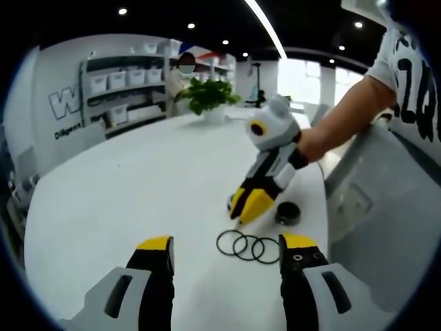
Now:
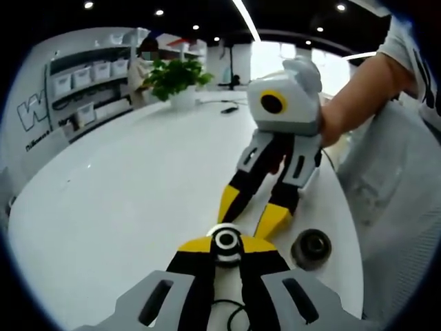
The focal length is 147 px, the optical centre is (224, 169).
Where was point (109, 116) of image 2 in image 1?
[141, 120]
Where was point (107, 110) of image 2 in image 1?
[139, 114]
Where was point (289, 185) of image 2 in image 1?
moved
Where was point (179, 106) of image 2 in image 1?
[210, 120]
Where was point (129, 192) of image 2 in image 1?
[178, 176]
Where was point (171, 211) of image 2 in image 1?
[208, 188]
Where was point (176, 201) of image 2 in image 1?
[211, 183]
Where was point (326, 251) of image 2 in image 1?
[295, 214]
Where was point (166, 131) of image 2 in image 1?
[201, 140]
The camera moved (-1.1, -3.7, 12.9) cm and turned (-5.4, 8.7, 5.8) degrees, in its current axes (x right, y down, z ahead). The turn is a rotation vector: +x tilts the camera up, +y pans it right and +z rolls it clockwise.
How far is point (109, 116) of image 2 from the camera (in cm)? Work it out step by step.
In image 1: (141, 120)
Lens distortion: too large to triangulate
Depth by eye ≈ 162.8 cm
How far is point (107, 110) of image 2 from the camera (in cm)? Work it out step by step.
In image 1: (139, 114)
Lens distortion: too large to triangulate
Depth by eye ≈ 162.5 cm
